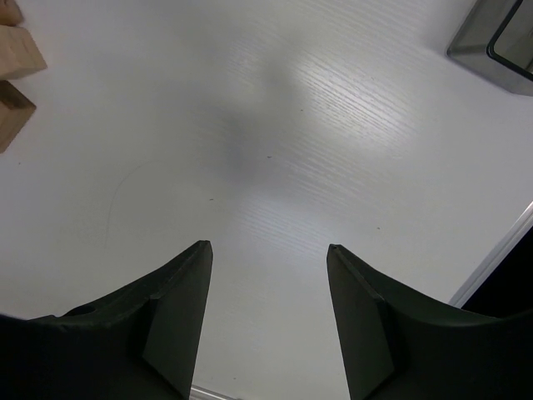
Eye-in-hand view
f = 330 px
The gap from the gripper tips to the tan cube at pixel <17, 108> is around 25.5 cm.
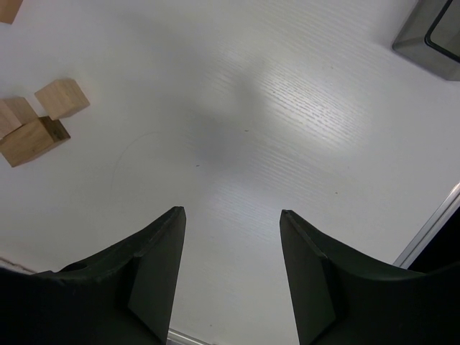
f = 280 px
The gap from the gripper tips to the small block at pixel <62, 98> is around 22.9 cm.
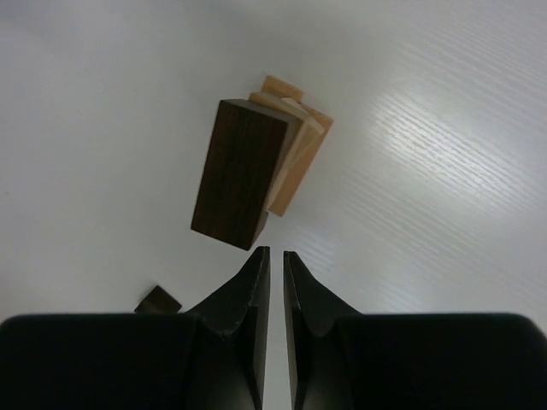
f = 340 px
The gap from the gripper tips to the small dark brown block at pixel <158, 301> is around 18.8 cm.
